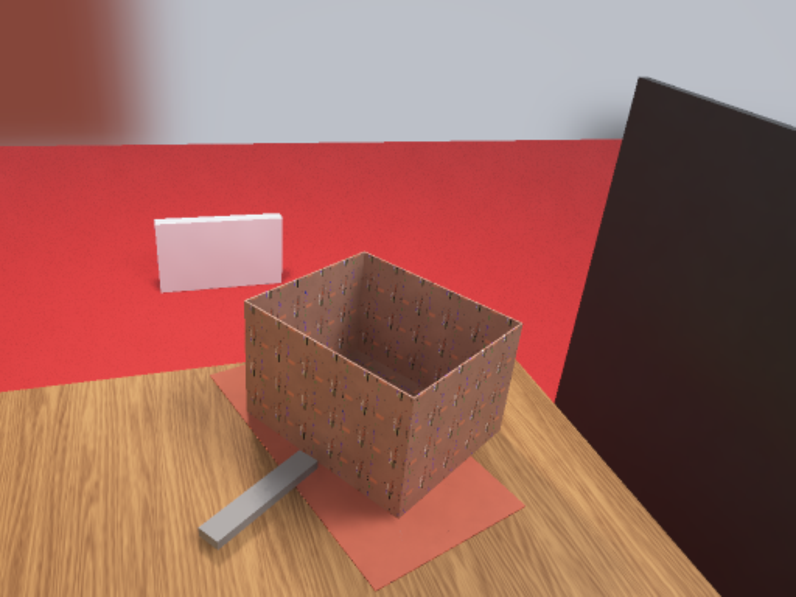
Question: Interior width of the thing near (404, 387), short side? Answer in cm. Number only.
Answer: 24.5

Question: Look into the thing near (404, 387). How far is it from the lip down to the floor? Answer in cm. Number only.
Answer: 19.3

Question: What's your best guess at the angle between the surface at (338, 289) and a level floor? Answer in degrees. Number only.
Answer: 90

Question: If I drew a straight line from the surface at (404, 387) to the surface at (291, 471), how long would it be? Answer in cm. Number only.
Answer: 27.3

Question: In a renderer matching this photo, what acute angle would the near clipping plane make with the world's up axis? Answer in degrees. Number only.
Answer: 29

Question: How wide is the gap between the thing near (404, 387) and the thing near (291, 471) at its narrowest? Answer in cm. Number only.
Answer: 0.9

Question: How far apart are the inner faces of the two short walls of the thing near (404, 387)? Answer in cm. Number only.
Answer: 29.9

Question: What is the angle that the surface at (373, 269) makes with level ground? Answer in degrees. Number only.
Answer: 90

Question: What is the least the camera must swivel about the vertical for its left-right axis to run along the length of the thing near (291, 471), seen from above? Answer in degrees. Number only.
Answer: 55

